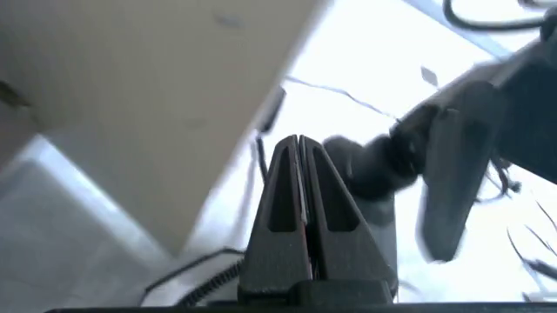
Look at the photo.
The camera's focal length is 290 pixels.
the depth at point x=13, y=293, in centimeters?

It's about 54.3 centimeters away.

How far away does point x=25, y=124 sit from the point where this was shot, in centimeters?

Its depth is about 54.4 centimeters.

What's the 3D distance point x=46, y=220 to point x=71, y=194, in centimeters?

7.5 centimeters or so.

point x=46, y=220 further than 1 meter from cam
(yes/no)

no

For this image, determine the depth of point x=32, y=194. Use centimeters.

About 62.1 centimeters from the camera.

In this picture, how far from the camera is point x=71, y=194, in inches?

It's roughly 26.2 inches from the lens.

